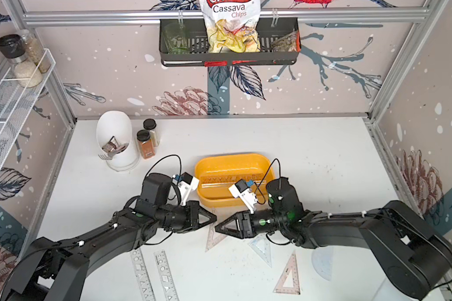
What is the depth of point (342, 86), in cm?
120.6
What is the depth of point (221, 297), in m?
0.819
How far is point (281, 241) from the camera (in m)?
0.914
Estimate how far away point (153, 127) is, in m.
1.077
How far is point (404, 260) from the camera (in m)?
0.472
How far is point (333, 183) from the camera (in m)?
1.050
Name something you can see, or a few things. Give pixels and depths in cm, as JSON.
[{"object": "pink right-angle set square", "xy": [291, 268], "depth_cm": 86.2}, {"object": "short clear stencil ruler", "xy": [170, 292], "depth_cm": 82.4}, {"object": "white egg-shaped container", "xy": [116, 139], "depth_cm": 108.2}, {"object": "black lid spice jar", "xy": [12, 46], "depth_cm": 78.5}, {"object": "brown spice bottle", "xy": [146, 143], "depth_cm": 105.3}, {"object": "glass jar on shelf", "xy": [35, 51], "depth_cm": 86.4}]
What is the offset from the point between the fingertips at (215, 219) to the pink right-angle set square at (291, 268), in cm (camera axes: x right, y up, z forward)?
20.5, -13.7, 2.4
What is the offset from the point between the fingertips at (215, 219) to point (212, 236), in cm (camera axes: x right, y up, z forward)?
-1.0, -4.1, -1.9
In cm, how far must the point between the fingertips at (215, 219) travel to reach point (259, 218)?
11.9
